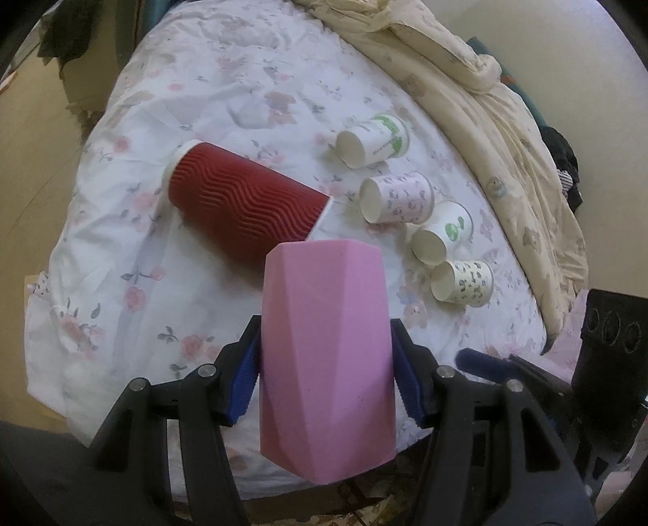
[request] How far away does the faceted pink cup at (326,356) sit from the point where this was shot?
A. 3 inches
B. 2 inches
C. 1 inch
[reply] A. 3 inches
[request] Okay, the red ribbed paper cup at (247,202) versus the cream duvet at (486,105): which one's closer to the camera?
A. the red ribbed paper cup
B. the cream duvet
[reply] A. the red ribbed paper cup
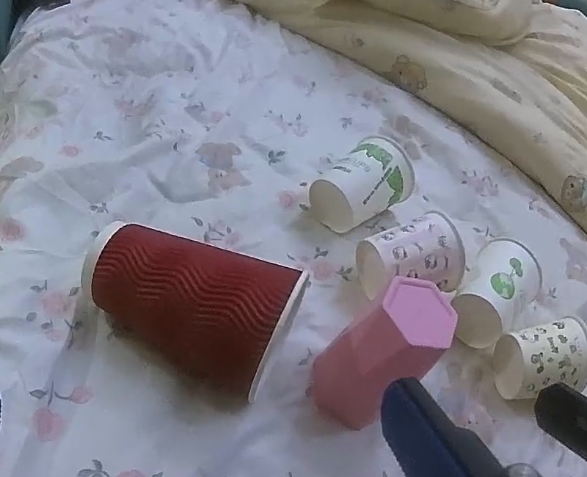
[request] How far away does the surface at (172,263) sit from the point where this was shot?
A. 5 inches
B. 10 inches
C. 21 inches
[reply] B. 10 inches
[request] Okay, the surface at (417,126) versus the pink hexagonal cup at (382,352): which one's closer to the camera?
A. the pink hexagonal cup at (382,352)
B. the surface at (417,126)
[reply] A. the pink hexagonal cup at (382,352)
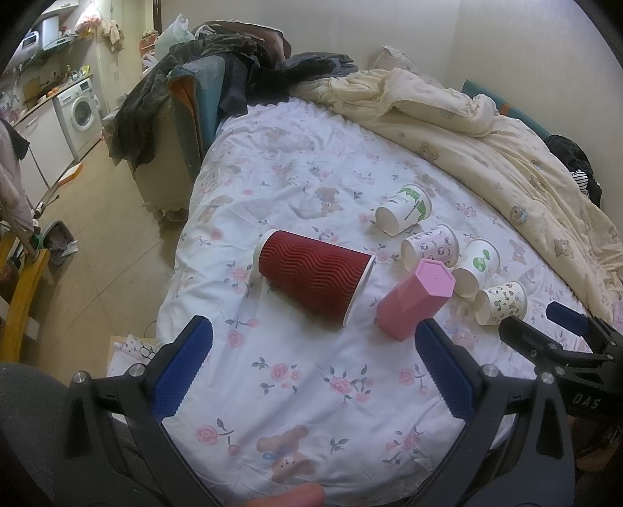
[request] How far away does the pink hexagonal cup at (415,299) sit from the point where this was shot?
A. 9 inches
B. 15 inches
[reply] A. 9 inches
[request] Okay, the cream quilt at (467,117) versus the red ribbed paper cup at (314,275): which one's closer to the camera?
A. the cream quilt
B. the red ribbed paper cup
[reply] B. the red ribbed paper cup
